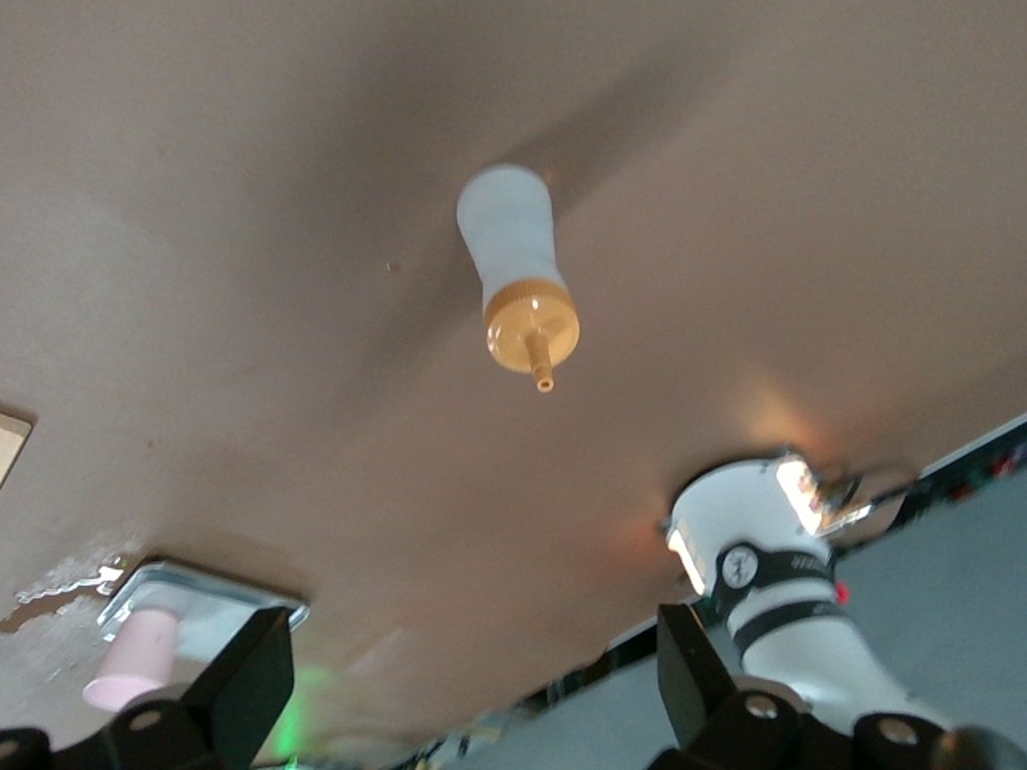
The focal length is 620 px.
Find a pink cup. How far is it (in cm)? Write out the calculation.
Location: (137, 664)
Edge pixels: (110, 646), (169, 681)
Size in the image = √((169 − 110)² + (681 − 646)²) = 69 px
Physical size ≈ 7.1 cm
Distance = focal length × physical size ÷ size in the image = 620 × 7.1 ÷ 69 = 63.8 cm
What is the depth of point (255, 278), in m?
0.479
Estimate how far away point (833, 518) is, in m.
0.691
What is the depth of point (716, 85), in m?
0.422
